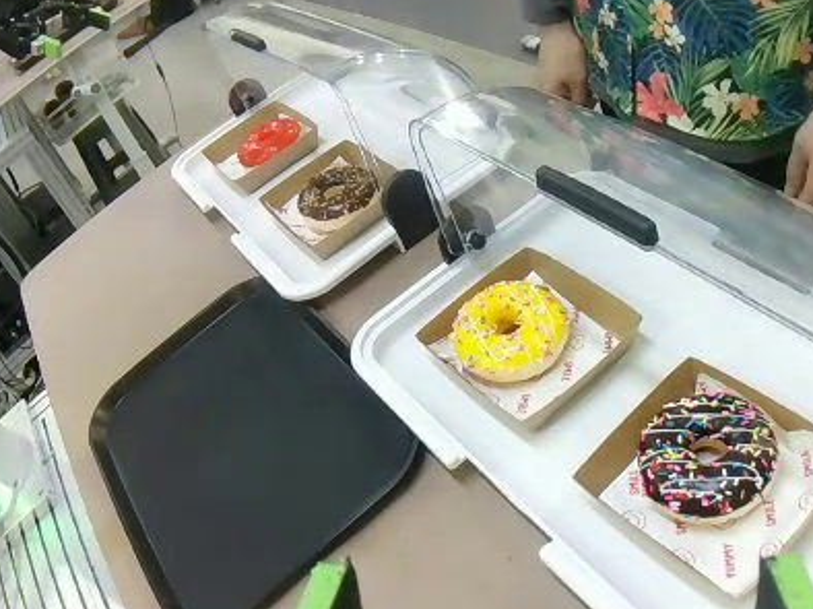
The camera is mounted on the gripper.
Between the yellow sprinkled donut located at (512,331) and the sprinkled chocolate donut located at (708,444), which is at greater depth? the yellow sprinkled donut
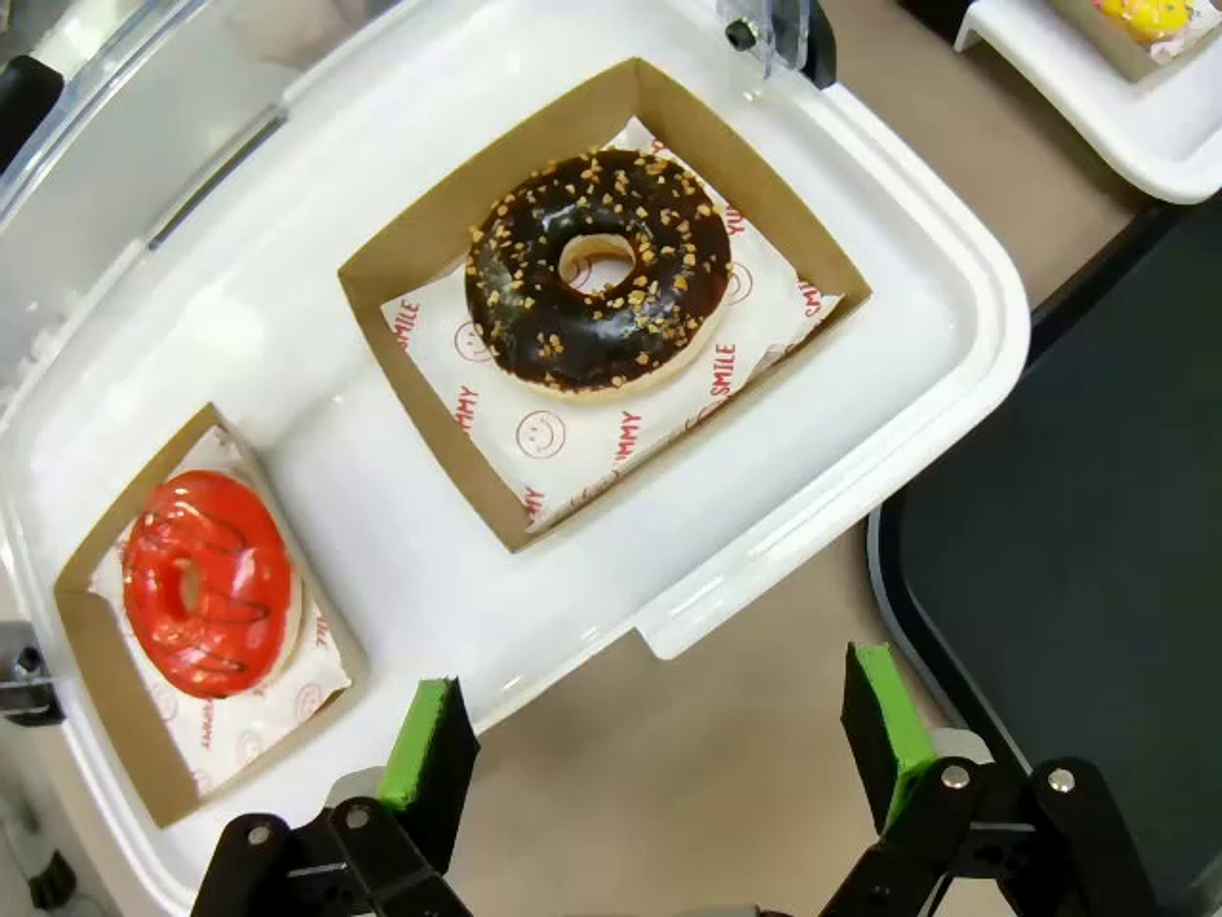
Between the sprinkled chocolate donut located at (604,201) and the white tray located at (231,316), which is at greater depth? the white tray
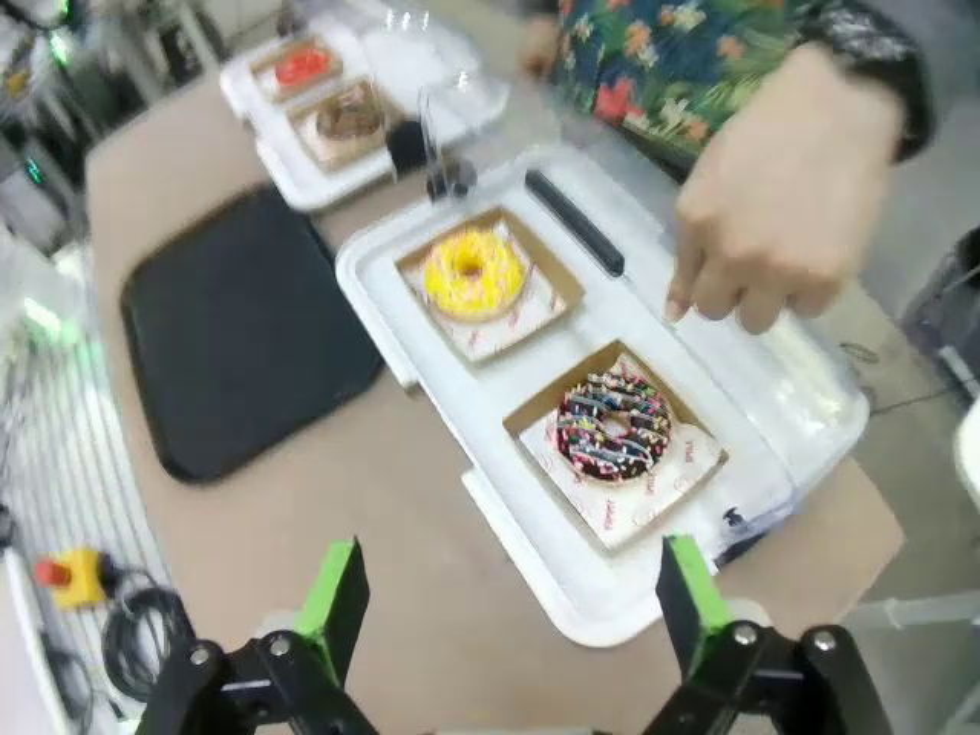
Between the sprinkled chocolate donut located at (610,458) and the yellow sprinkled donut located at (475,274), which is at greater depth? the yellow sprinkled donut
